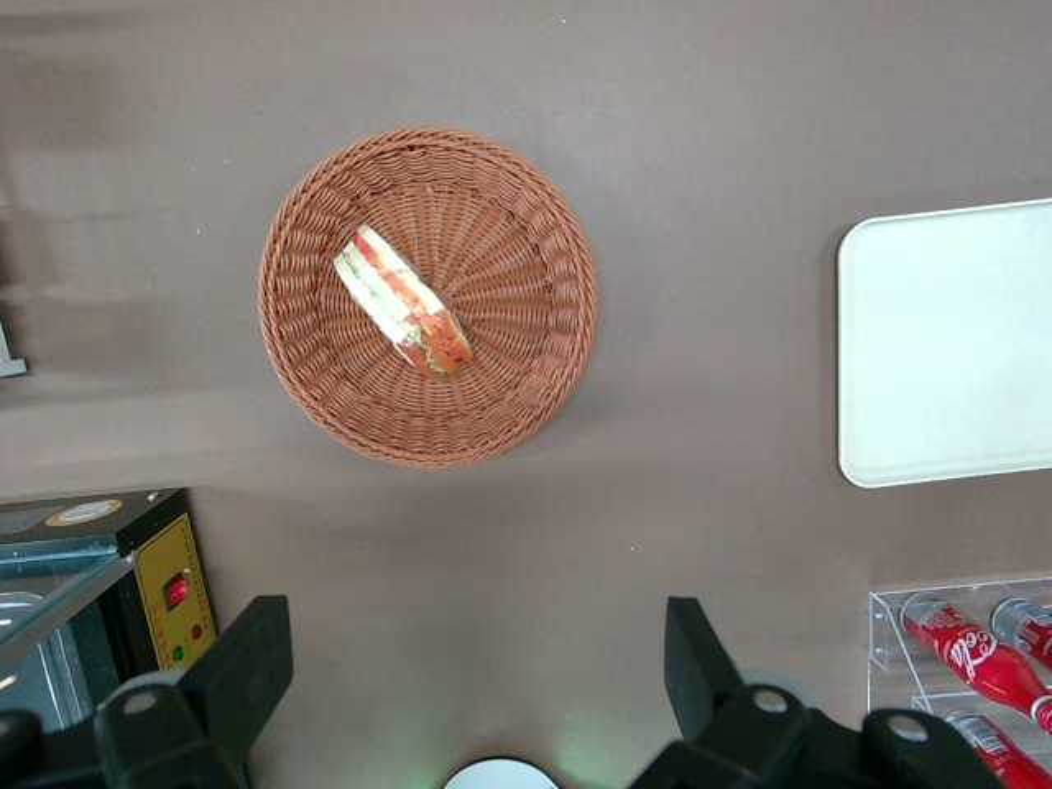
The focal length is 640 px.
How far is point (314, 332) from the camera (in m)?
0.595
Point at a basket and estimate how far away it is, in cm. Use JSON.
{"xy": [314, 377], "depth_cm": 58.5}
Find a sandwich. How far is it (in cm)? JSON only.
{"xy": [405, 299], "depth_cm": 49.5}
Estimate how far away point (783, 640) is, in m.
0.695
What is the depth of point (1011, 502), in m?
0.661
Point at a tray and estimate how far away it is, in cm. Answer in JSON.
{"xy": [952, 347], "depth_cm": 62.2}
